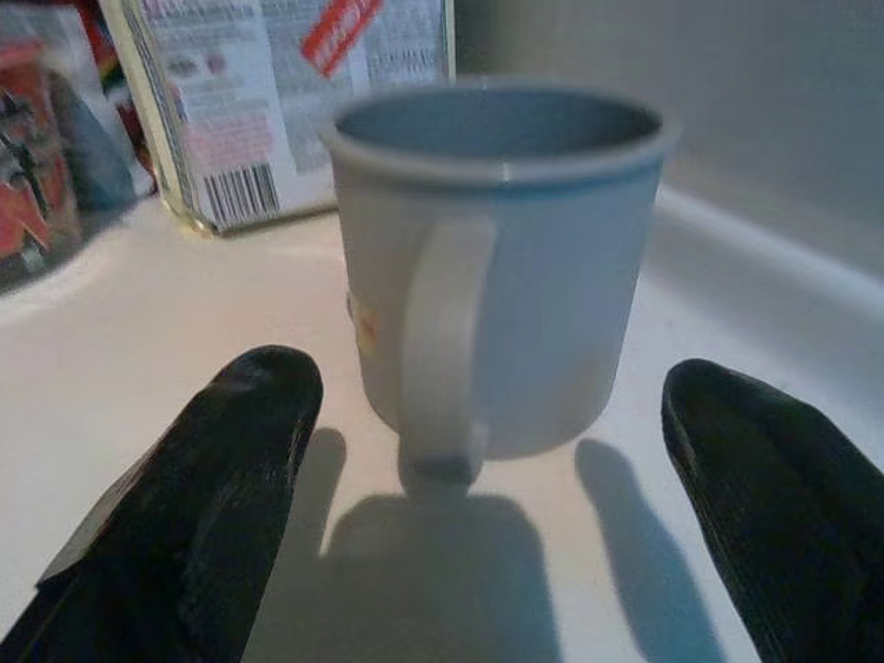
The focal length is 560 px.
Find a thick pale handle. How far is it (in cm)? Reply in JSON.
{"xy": [444, 431], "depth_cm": 9.0}
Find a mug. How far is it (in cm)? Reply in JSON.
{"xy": [495, 196], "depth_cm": 9.9}
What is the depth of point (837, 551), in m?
0.059
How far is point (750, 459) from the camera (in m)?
0.073
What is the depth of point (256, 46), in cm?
21.4
